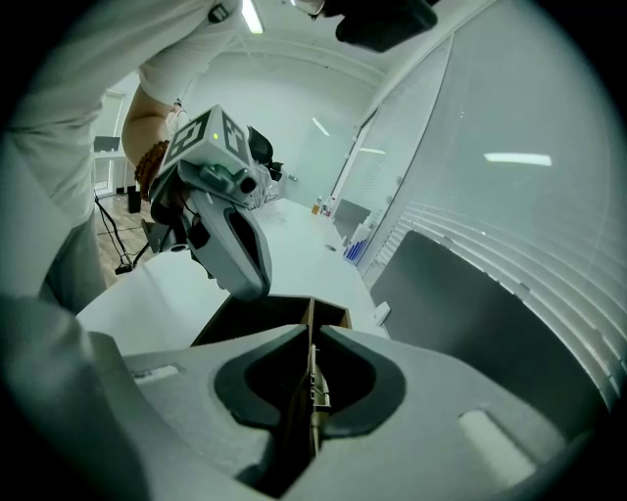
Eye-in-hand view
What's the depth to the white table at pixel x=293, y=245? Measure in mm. around 650 mm
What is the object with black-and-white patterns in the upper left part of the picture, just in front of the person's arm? A cube with printed markers
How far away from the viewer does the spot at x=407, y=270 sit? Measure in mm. around 364 mm
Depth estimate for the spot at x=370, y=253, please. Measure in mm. around 608 mm
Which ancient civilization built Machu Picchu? Machu Picchu was built by the Inca.
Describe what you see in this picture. A person in white clothing holds a gripper device with a marker cube over a white table in a bright room, with another gripper's jaws in the foreground.
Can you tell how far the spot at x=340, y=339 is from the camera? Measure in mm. around 81 mm
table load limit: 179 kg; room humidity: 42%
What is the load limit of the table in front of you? The table's load limit is 179 kg.
